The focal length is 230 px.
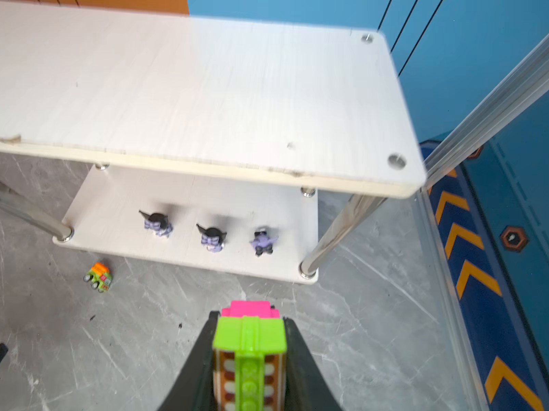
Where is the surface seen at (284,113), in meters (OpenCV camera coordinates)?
(0.007, -0.072, 0.193)

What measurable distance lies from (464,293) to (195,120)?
63.3 cm

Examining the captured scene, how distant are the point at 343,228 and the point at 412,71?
378 mm

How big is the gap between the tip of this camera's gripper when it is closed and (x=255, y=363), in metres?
0.03

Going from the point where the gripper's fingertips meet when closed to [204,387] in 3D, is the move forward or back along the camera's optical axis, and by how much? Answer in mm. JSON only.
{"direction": "back", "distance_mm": 37}

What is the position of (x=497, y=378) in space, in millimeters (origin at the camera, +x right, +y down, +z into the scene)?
(391, 286, 464)

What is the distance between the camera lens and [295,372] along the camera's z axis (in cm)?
6.4

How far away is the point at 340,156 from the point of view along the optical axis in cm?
17.7

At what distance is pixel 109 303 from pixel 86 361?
88 mm

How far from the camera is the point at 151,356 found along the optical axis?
0.39 m

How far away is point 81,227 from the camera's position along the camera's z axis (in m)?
0.41

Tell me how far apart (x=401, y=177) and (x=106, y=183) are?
0.53m

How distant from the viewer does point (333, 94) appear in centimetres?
21.0

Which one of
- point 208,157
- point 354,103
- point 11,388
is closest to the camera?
point 208,157

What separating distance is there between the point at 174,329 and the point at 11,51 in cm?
42.7

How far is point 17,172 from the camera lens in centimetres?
51.3

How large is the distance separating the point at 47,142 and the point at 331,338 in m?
0.48

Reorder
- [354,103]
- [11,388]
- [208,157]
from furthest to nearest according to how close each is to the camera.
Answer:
[11,388]
[354,103]
[208,157]

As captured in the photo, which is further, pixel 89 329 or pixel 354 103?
pixel 89 329

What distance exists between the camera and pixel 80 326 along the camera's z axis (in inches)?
15.51

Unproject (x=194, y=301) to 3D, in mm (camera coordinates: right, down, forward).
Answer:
(-157, 175, 438)

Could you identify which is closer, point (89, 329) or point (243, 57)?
point (243, 57)

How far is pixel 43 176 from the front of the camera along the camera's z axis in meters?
0.52

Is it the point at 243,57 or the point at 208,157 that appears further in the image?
the point at 243,57

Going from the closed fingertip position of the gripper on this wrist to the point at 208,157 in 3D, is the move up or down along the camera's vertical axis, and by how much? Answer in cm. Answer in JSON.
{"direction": "up", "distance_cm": 8.1}

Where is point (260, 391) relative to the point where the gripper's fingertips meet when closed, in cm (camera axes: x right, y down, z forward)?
(0.7, 0.3, -2.7)

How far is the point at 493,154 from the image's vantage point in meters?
0.51
